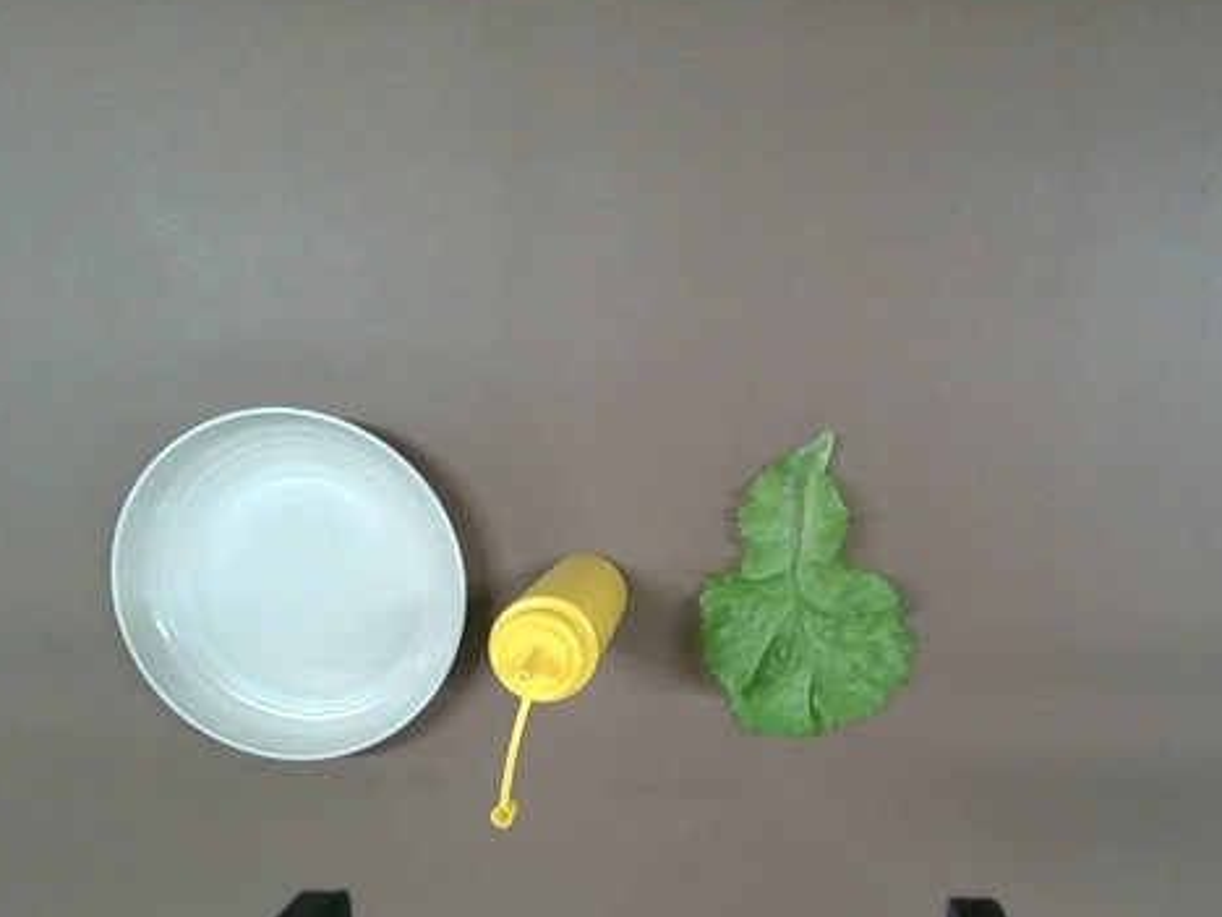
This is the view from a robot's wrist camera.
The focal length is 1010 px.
To get the yellow squeeze bottle @ x=549, y=641 to the position of the white plate @ x=288, y=573, move it in camera terms 6.9 inches to the left, 1.0 inches up and 5.9 inches forward.
To reach the green lettuce leaf, the yellow squeeze bottle would have to move horizontally in the image, toward the right.
